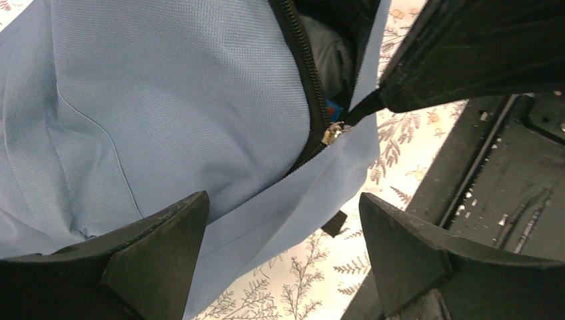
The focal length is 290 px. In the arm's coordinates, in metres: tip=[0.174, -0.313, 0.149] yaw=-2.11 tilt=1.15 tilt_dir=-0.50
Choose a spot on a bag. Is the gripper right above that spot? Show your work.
Bag: at (165, 97)
Spot straight below the gripper: (282, 203)
Gap right in the picture ≈ -0.065 m
Gap up in the picture ≈ 0.059 m
Picture right, in the arm's axes = (cos(yaw), sin(yaw)) = (cos(-2.11), sin(-2.11)) = (-0.513, -0.858)
Picture up, in the arm's axes = (-sin(yaw), cos(yaw)) = (0.858, -0.513)
Move = gap right · picture right + gap up · picture up = -0.065 · (-0.513, -0.858) + 0.059 · (0.858, -0.513) = (0.084, 0.026) m
New position = tip + move = (0.174, -0.313) + (0.084, 0.026) = (0.258, -0.287) m
Length of the move = √(0.084² + 0.026²) = 0.088 m
Lined up (within 0.02 m)? 0.088 ≥ 0.02, so no
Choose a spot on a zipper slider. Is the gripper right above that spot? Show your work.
Zipper slider: at (336, 129)
Spot straight below the gripper: (282, 203)
Gap right in the picture ≈ 0.030 m
Gap up in the picture ≈ 0.034 m
Picture right, in the arm's axes = (cos(yaw), sin(yaw)) = (cos(-2.11), sin(-2.11)) = (-0.513, -0.858)
Picture up, in the arm's axes = (-sin(yaw), cos(yaw)) = (0.858, -0.513)
Move = gap right · picture right + gap up · picture up = 0.030 · (-0.513, -0.858) + 0.034 · (0.858, -0.513) = (0.014, -0.043) m
New position = tip + move = (0.174, -0.313) + (0.014, -0.043) = (0.188, -0.356) m
Length of the move = √(0.014² + (-0.043)²) = 0.045 m
Lined up (within 0.02 m)? 0.045 ≥ 0.02, so no
